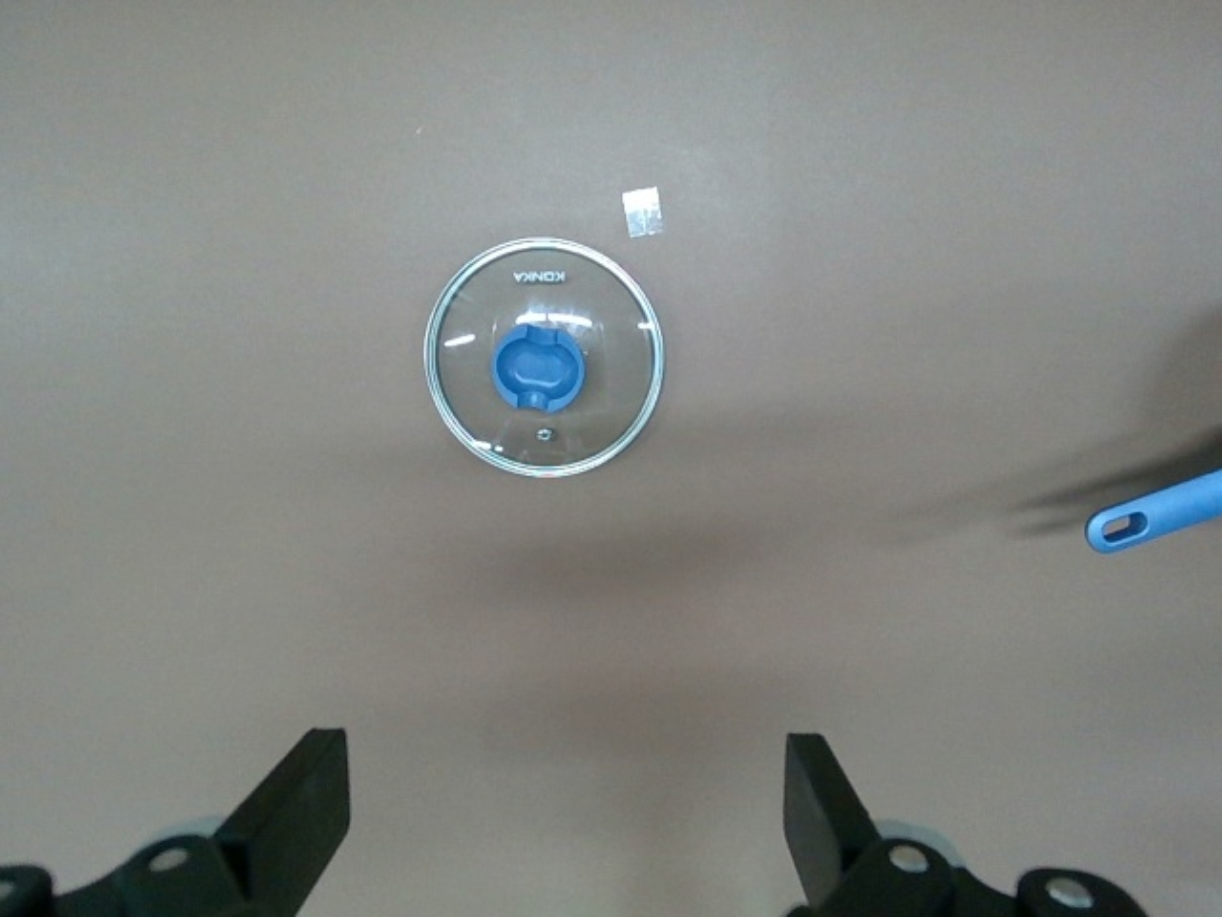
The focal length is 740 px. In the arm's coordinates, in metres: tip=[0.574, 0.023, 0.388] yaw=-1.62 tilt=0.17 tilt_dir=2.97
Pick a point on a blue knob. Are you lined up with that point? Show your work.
Blue knob: pixel (537, 362)
Where the gripper would land: (613, 413)
Gap right in the picture ≈ -0.048 m
Gap up in the picture ≈ 0.044 m
Picture right, in the arm's axes = (cos(yaw), sin(yaw)) = (cos(-1.62), sin(-1.62)) = (-0.049, -0.999)
Picture up, in the arm's axes = (-sin(yaw), cos(yaw)) = (0.999, -0.049)
Move = gap right × picture right + gap up × picture up = -0.048 × (-0.049, -0.999) + 0.044 × (0.999, -0.049) = (0.046, 0.046) m
New position = tip + move = (0.574, 0.023) + (0.046, 0.046) = (0.620, 0.069) m
Distance to move = √(0.046² + 0.046²) = 0.065 m
Lined up (within 0.02 m)? 0.065 ≥ 0.02, so no
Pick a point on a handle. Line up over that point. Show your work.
Handle: pixel (1121, 526)
Where the gripper would land: (613, 413)
Gap right in the picture ≈ 0.324 m
Gap up in the picture ≈ -0.060 m
Picture right, in the arm's axes = (cos(yaw), sin(yaw)) = (cos(-1.62), sin(-1.62)) = (-0.049, -0.999)
Picture up, in the arm's axes = (-sin(yaw), cos(yaw)) = (0.999, -0.049)
Move = gap right × picture right + gap up × picture up = 0.324 × (-0.049, -0.999) + (-0.060) × (0.999, -0.049) = (-0.076, -0.321) m
New position = tip + move = (0.574, 0.023) + (-0.076, -0.321) = (0.498, -0.298) m
Distance to move = √((-0.076)² + (-0.321)²) = 0.330 m
Lined up already (within 0.02 m)? 0.330 ≥ 0.02, so no
